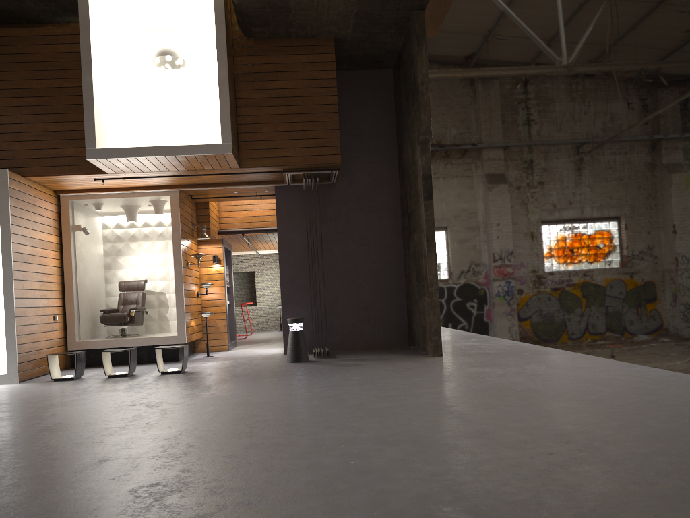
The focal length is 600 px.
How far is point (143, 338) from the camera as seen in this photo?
10.4 meters

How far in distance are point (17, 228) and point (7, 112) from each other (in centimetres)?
183

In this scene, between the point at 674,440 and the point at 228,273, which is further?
the point at 228,273

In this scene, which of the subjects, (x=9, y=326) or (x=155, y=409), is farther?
(x=9, y=326)

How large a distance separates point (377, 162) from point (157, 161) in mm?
4040

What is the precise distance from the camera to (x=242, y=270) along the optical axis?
20.0 metres

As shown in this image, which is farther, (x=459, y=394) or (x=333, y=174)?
(x=333, y=174)

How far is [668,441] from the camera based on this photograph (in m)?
3.51

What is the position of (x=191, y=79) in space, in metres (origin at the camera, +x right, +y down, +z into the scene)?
(-2.59, -3.53, 10.05)

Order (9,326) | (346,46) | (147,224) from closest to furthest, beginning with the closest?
(9,326) → (346,46) → (147,224)

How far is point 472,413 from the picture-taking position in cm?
462

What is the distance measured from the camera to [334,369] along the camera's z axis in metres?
8.06

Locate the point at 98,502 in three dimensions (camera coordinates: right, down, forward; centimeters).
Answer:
(-124, 107, 299)

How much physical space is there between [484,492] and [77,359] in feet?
23.8

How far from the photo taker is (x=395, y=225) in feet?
35.7

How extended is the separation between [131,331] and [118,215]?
7.70ft

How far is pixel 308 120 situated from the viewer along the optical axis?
9.38 m

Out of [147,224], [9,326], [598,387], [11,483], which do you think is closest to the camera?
[11,483]

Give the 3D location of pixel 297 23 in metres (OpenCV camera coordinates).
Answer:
(-0.71, -3.95, 8.92)

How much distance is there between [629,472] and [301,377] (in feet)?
15.9

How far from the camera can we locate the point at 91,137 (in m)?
8.24

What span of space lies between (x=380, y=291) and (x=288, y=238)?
75.7 inches

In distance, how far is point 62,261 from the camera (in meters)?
10.4
